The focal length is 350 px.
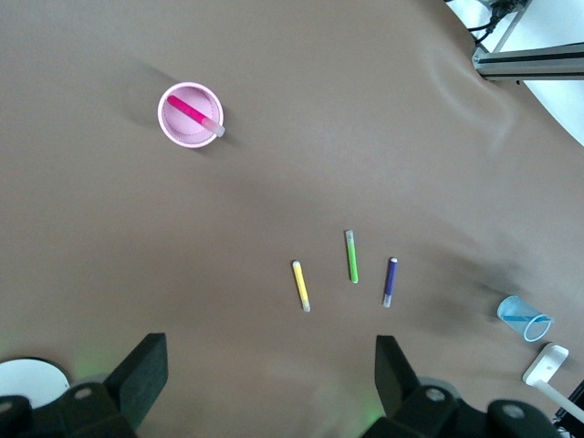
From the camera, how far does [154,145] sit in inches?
23.21

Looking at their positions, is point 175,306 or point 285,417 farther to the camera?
point 285,417

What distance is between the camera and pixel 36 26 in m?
0.490

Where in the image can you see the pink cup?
[187, 133]

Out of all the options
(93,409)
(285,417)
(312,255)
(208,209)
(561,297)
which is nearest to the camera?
(93,409)

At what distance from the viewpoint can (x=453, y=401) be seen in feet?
0.337

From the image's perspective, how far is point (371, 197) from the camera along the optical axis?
2.490 feet

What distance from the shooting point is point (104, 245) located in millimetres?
620

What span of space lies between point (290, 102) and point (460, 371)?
95.4cm

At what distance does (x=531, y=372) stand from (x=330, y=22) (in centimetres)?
125.6

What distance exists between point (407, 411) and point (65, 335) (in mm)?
738

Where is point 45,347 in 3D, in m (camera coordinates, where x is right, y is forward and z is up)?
(-0.463, 0.649, -0.230)

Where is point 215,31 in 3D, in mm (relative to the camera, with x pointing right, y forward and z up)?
(-126, 559, 305)

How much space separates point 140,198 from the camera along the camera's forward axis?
24.05 inches

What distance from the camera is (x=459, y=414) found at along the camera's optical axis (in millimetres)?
100

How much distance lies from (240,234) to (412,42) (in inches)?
19.41

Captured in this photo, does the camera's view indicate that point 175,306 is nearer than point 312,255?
Yes

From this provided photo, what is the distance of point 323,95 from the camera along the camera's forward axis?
0.650m
